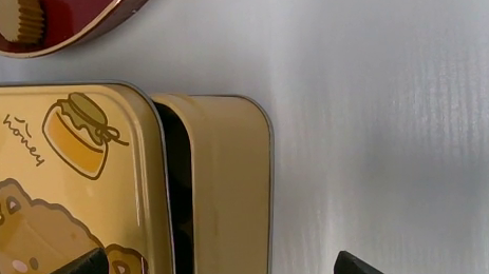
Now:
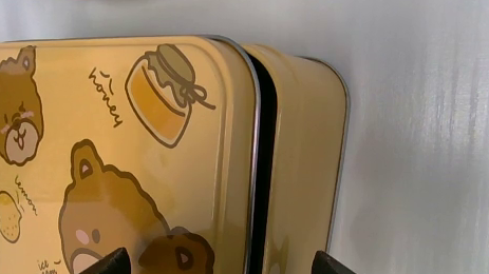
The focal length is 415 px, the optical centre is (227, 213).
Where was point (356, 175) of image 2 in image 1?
[286, 194]
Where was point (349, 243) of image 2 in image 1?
[289, 256]
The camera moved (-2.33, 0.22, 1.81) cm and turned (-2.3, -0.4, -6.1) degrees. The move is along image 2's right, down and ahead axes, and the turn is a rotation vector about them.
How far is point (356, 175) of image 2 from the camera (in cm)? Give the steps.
In image 1: (286, 194)
Lens distortion: small
Corrected for the turn = (286, 194) rotated by (2.3, 0.4, 6.1) degrees = (292, 184)
Disparity in x = 292 - 356 = -64 px
Pixels from centre = 292 - 227 = 65 px
Depth = (focal length * move right - pixels from centre * move ahead) / disparity = (415 * (-2.33) - 65 * 1.81) / (-64) = (-966.95 - 117.65) / (-64) = -1084.6 / (-64) = 16.9 cm
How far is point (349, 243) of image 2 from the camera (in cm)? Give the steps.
In image 1: (289, 256)
Lens distortion: small
Corrected for the turn = (289, 256) rotated by (2.3, 0.4, 6.1) degrees = (288, 246)
Disparity in x = 288 - 349 = -61 px
Pixels from centre = 288 - 227 = 61 px
Depth = (focal length * move right - pixels from centre * move ahead) / disparity = (415 * (-2.33) - 61 * 1.81) / (-61) = (-966.95 - 110.41) / (-61) = -1077.36 / (-61) = 17.7 cm
